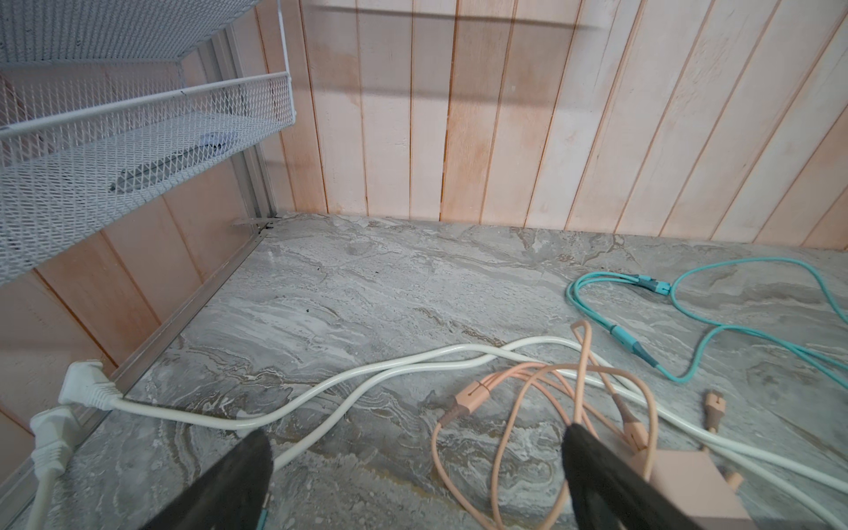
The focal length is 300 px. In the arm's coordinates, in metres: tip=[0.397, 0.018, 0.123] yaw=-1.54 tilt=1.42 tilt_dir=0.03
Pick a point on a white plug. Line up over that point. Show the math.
White plug: pixel (89, 389)
Spot straight below the gripper: below the picture
Gap right in the picture ≈ -0.239 m
Gap up in the picture ≈ 0.086 m
Picture right, in the arm's axes = (cos(yaw), sin(yaw)) = (cos(-1.54), sin(-1.54)) = (0.031, -1.000)
Picture up, in the arm's axes = (-sin(yaw), cos(yaw)) = (1.000, 0.031)
Move = gap right · picture right + gap up · picture up = -0.239 · (0.031, -1.000) + 0.086 · (1.000, 0.031) = (0.079, 0.242) m
New position = tip + move = (0.397, 0.018) + (0.079, 0.242) = (0.476, 0.260) m
Distance to move = √(0.079² + 0.242²) = 0.255 m
Lined up before the move (within 0.02 m)? 0.255 ≥ 0.02, so no
